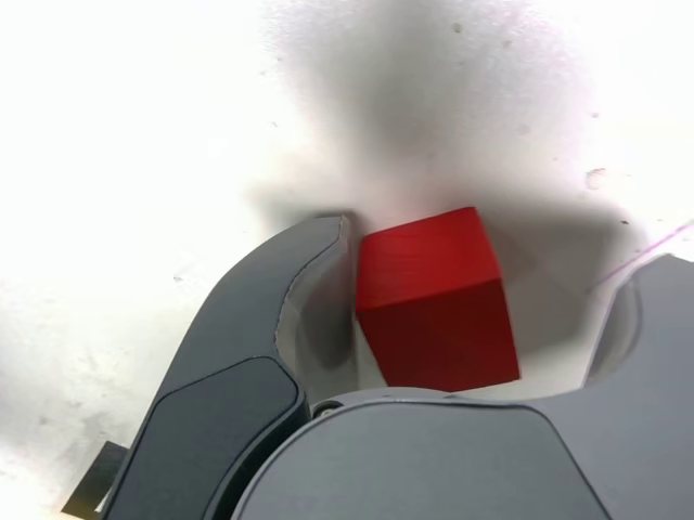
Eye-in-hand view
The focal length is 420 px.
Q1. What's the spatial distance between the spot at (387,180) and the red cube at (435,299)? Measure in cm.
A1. 4.6

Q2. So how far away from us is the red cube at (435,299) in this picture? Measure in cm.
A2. 11.0

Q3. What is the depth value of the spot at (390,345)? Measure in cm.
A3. 11.8

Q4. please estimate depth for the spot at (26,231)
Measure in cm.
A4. 15.8

